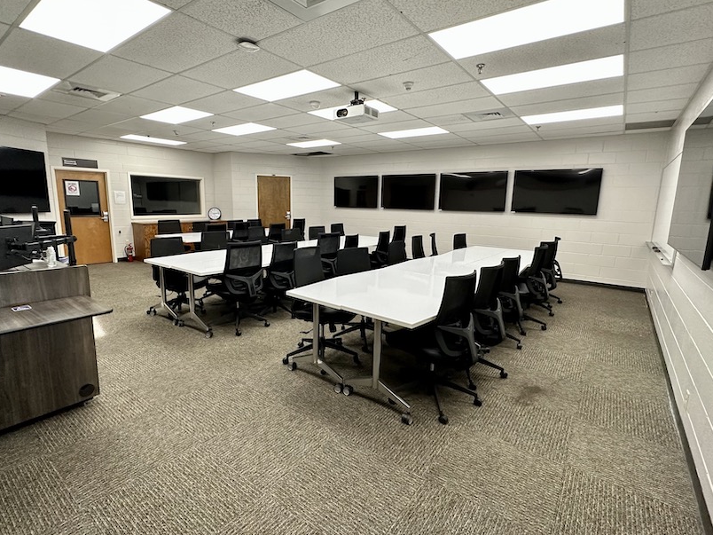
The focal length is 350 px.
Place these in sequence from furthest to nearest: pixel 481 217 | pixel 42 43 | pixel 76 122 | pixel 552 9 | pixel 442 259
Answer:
pixel 481 217 → pixel 76 122 → pixel 442 259 → pixel 42 43 → pixel 552 9

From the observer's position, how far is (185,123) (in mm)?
5411

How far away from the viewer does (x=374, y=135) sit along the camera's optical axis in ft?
20.6

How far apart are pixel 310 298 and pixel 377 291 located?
571 mm

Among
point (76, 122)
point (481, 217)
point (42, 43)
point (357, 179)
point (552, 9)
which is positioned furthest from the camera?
point (357, 179)

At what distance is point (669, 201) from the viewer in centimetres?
444

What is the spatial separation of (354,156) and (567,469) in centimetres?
820

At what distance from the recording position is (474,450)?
7.13 ft

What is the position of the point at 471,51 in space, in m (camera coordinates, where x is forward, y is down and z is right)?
(2.78, -1.73, 0.92)

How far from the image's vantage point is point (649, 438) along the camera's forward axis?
7.60 feet

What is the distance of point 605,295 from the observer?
5.84m

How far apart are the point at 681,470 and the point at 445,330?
4.88 feet

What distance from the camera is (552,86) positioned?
11.7 ft

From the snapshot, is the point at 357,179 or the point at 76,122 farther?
the point at 357,179

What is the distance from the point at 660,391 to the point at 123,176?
9.38 metres

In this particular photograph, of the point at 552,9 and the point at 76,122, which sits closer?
the point at 552,9

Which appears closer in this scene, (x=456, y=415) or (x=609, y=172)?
(x=456, y=415)

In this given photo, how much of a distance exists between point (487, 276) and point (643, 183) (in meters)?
5.02

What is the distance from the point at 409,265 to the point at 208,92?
2.98 meters

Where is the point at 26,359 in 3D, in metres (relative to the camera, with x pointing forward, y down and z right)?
(2.18, 0.57, -2.07)

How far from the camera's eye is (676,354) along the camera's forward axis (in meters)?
2.87

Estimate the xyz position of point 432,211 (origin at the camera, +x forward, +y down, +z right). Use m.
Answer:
(8.04, -1.30, 1.73)

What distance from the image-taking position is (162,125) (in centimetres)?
559
